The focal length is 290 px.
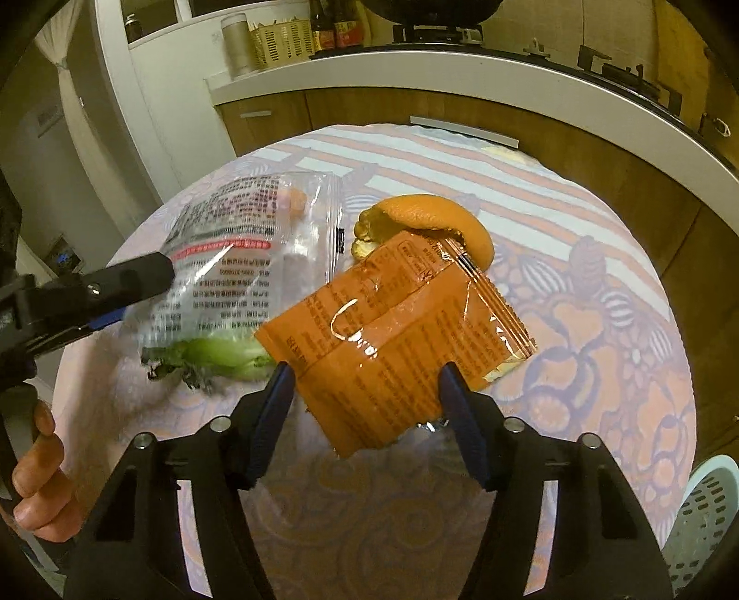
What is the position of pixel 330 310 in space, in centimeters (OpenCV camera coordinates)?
(-1.6, 0.4, 12.0)

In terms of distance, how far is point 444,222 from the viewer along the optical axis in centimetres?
12.9

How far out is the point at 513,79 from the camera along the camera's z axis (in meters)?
0.191

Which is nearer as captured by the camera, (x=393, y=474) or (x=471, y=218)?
(x=393, y=474)

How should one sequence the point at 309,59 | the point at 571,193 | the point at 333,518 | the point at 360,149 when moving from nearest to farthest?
the point at 333,518
the point at 571,193
the point at 360,149
the point at 309,59

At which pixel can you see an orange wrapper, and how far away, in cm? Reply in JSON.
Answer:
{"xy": [393, 337], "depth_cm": 11.5}

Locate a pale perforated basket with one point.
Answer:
[707, 522]

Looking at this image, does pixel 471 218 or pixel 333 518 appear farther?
pixel 471 218

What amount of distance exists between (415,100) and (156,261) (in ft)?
1.113

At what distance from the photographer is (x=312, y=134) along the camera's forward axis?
323 millimetres

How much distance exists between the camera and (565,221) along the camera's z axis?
17.4cm

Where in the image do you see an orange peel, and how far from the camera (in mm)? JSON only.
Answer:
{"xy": [434, 222], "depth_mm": 129}

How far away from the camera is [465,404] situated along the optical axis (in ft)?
0.284

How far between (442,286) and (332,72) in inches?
15.34

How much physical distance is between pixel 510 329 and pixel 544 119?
0.816ft

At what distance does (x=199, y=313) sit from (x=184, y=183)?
0.759 m

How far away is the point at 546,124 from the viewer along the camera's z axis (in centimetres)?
21.0

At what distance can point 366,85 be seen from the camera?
306mm

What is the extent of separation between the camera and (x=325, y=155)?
0.279m

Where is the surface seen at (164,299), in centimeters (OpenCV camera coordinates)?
(-9.1, 0.0, 10.4)
